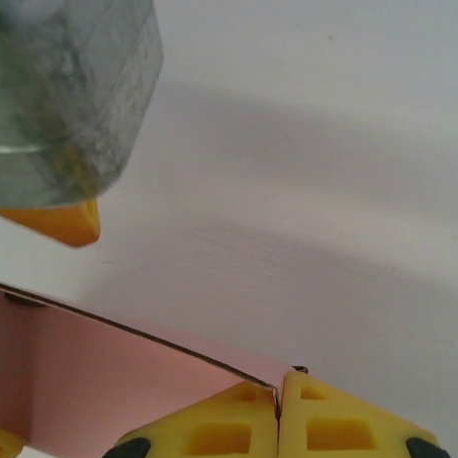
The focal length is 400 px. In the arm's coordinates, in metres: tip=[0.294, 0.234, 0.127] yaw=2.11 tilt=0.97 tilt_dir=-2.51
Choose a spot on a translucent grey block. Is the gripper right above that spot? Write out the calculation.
Translucent grey block: pixel (40, 91)
Going straight down, the gripper lands at: (312, 426)
Gap right in the image ≈ -0.019 m
Gap up in the image ≈ 0.025 m
Image right, in the arm's axes = (cos(yaw), sin(yaw)) = (cos(2.11), sin(2.11)) = (-0.513, 0.858)
Image up, in the arm's axes = (-sin(yaw), cos(yaw)) = (-0.858, -0.513)
Move = gap right × image right + gap up × image up = -0.019 × (-0.513, 0.858) + 0.025 × (-0.858, -0.513) = (-0.012, -0.029) m
Target = tip + move = (0.294, 0.234) + (-0.012, -0.029) = (0.282, 0.205) m
Distance to move = √((-0.012)² + (-0.029)²) = 0.031 m
Lined up (within 0.02 m)? 0.031 ≥ 0.02, so no
